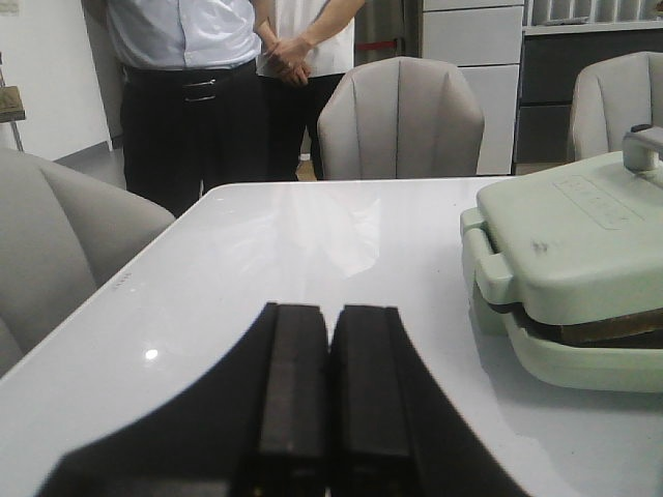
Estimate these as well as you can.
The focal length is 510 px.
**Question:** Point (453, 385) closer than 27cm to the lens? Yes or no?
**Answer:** no

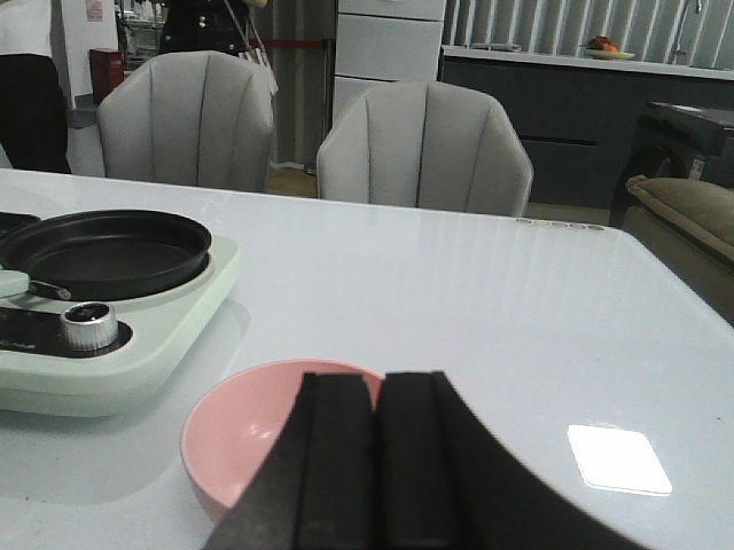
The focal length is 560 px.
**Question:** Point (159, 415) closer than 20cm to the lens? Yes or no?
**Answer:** no

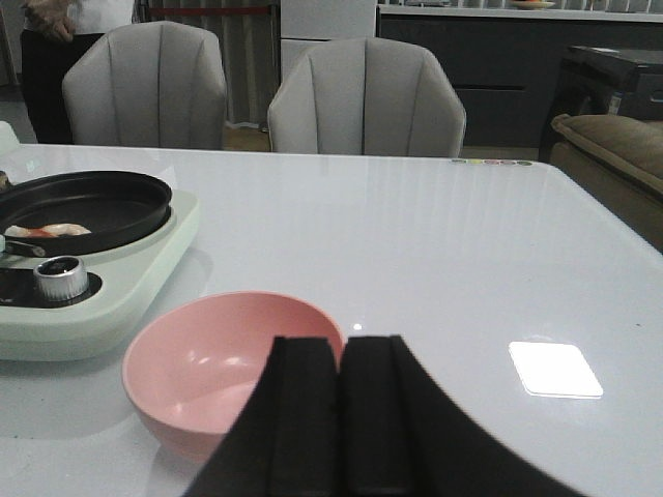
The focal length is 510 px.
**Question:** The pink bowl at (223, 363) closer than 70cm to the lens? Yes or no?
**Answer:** yes

